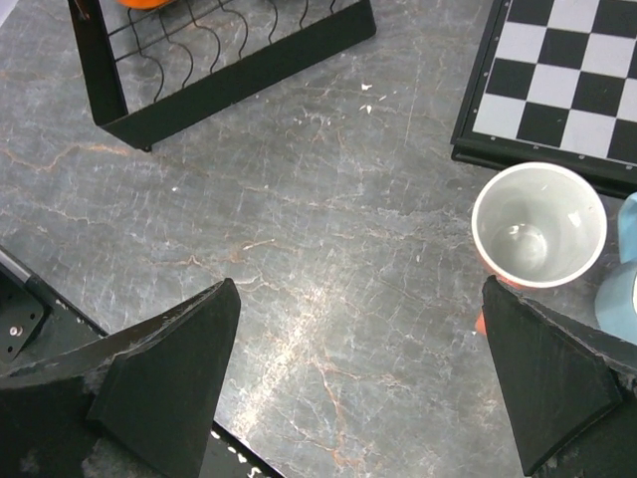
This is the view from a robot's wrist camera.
Query: Would advancing the gripper 85 cm along its pointing direction leave the fingertips short of the point level with the rack at <180, 59>? Write 1 for yes and 0 for no.
Result: 0
Query: Does steering the gripper right carry it away from the rack at <180, 59>? Write 1 for yes and 0 for no.
Result: 1
